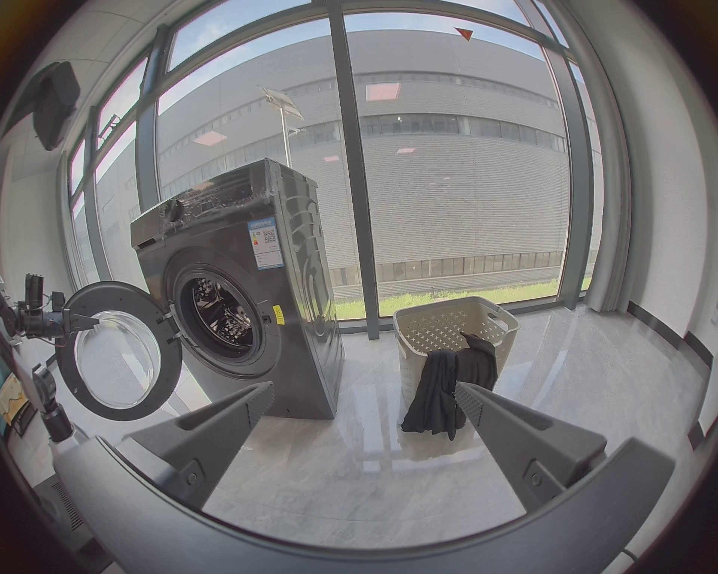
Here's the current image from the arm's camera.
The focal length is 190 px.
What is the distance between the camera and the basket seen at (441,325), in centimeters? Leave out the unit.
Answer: 73.3
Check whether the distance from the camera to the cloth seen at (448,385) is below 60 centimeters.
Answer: yes
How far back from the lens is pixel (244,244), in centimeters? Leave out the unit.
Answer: 40.3
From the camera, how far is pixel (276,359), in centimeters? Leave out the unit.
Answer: 53.3
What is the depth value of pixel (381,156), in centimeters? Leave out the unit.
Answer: 87.4
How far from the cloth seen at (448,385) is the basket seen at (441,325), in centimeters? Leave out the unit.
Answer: 30.6
